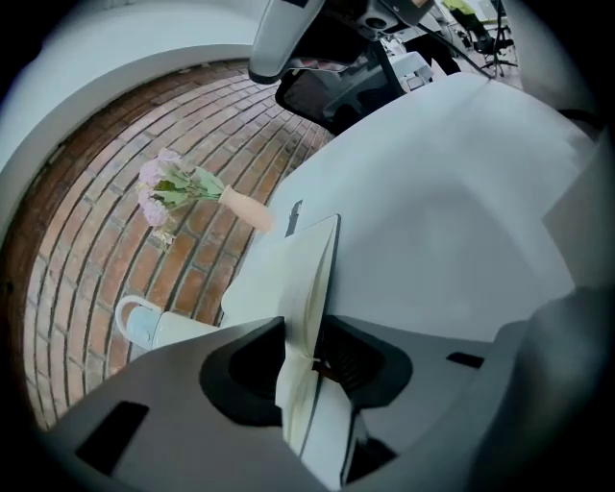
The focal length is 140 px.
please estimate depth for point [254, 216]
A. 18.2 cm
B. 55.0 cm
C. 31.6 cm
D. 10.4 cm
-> C
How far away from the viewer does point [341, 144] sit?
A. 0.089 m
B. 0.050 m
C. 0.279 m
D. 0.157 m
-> C
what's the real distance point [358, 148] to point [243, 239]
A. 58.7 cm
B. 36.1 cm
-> B
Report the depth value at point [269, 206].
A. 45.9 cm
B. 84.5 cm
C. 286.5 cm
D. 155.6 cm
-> A
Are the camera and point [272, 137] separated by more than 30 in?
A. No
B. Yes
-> A
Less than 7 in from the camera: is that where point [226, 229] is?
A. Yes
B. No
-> B
